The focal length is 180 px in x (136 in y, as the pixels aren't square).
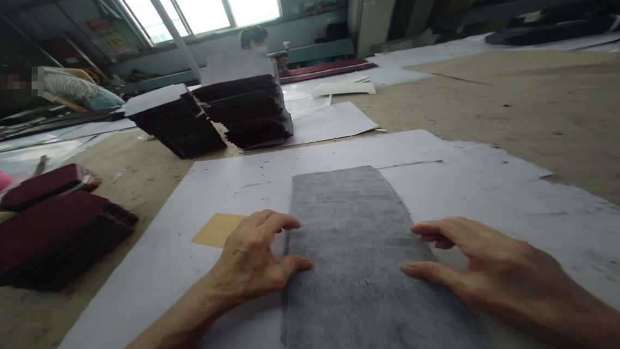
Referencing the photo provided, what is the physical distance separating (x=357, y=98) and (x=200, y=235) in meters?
0.749

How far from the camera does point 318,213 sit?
10.56 inches

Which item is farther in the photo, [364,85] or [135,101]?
[364,85]

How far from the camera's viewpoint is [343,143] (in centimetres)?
45.1

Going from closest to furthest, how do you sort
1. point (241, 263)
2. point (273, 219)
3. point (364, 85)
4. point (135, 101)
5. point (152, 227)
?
1. point (241, 263)
2. point (273, 219)
3. point (152, 227)
4. point (135, 101)
5. point (364, 85)

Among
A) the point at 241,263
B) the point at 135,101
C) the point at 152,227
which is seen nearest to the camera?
the point at 241,263

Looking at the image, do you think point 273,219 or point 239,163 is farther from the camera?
point 239,163

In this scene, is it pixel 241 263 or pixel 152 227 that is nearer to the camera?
pixel 241 263

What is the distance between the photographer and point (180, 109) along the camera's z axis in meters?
0.355

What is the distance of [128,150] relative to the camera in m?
0.533

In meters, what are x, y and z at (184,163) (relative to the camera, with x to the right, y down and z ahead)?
(-0.361, -0.042, 0.453)

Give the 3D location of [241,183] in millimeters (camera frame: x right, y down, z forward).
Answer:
(-148, 28, 358)

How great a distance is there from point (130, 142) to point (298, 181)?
0.749 m

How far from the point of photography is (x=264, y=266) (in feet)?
0.521

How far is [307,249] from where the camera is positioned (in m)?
0.225

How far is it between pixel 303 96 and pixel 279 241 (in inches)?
30.93

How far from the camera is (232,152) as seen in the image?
488 millimetres

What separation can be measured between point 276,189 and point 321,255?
0.167 metres

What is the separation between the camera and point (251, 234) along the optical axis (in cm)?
16.8

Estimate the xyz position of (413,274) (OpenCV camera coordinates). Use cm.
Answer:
(10.1, 13.3, 19.5)

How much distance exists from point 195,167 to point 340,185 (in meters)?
0.377

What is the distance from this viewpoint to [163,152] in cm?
50.9

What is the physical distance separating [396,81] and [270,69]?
24.24 inches
